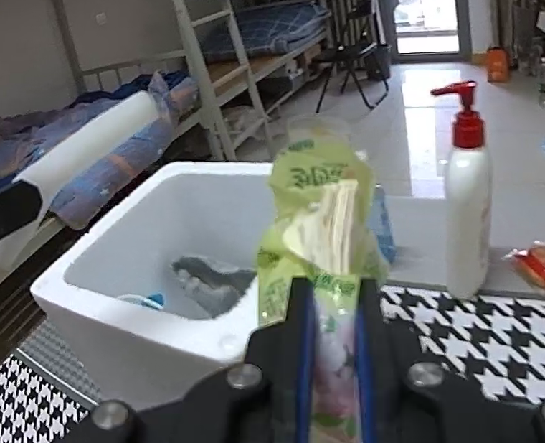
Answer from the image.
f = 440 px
point 444,298 distance to camera: 0.39m
point 254,143 distance to camera: 2.69m
point 273,250 distance to camera: 0.14m
